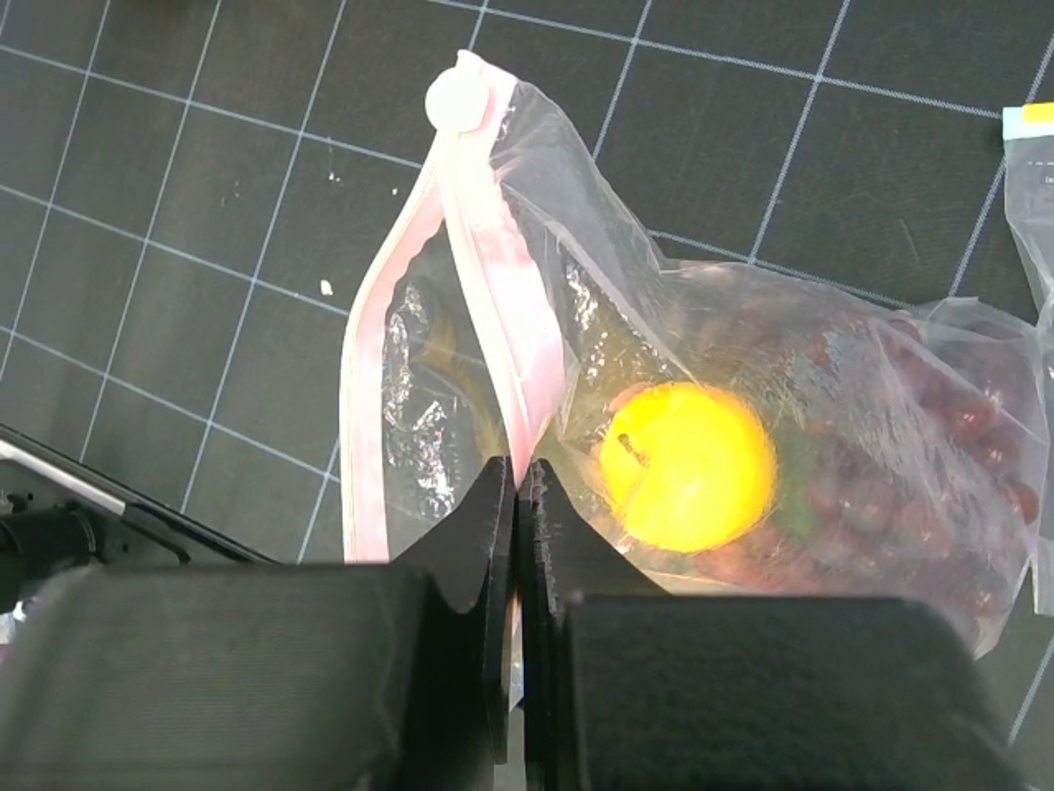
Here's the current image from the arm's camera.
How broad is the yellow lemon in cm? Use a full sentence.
Side to side, the width of the yellow lemon is about 8.0 centimetres.

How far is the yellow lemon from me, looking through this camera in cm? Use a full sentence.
From the viewpoint of this photo, the yellow lemon is 28.2 centimetres away.

